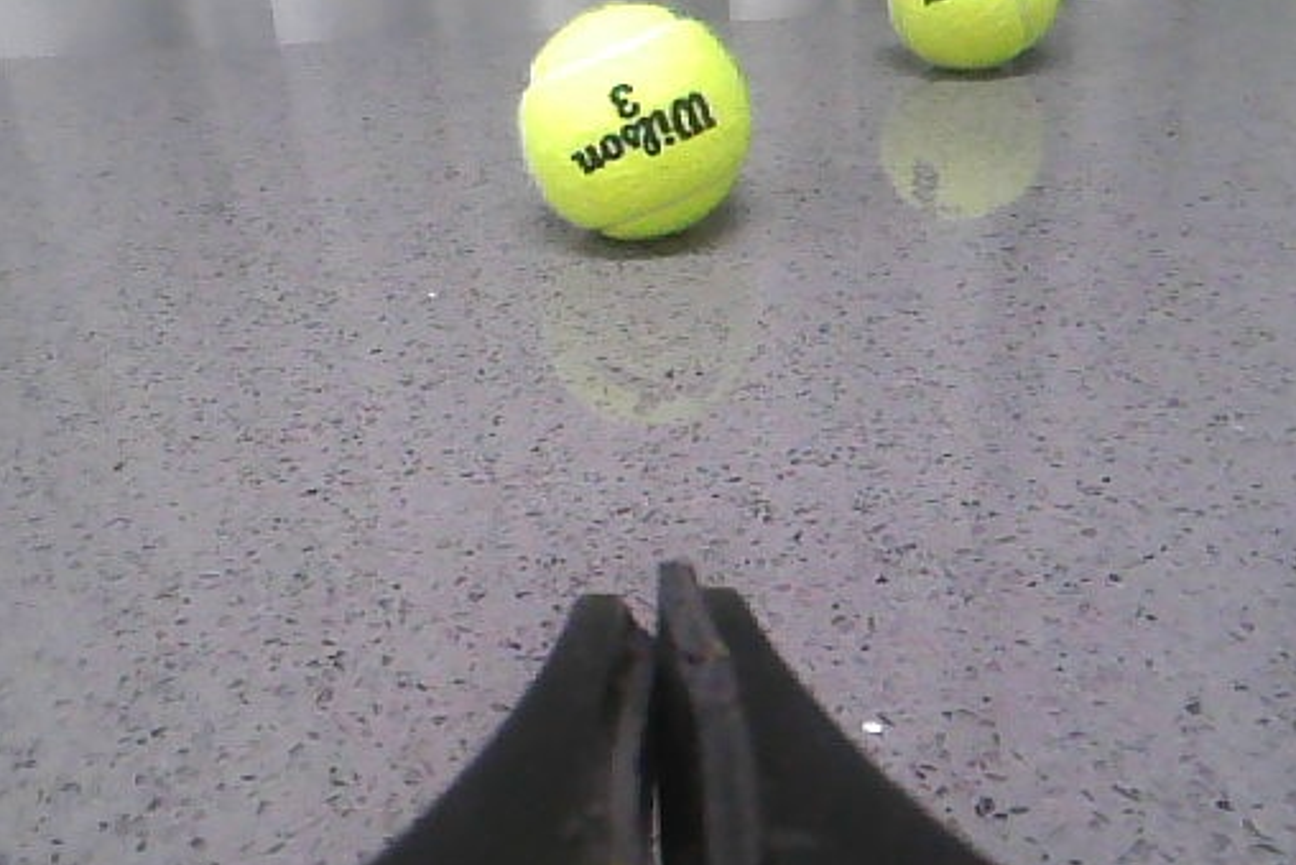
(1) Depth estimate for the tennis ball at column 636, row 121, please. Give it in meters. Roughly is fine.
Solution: 0.34 m.
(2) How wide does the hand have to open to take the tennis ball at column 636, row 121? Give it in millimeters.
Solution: 66 mm.
